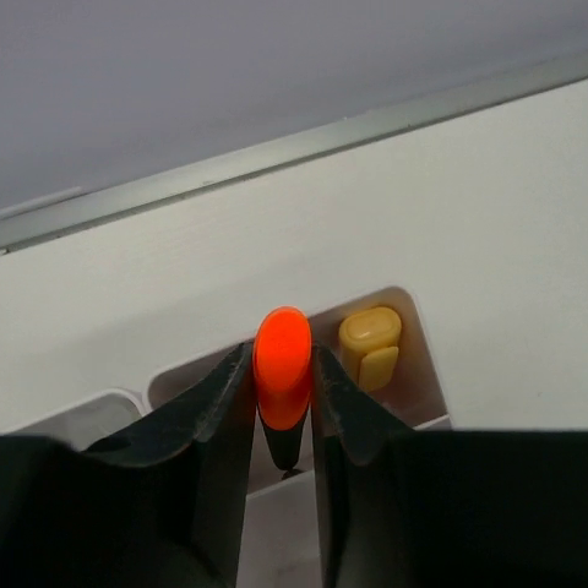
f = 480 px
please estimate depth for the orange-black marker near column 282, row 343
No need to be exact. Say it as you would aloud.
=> one hundred twenty-five millimetres
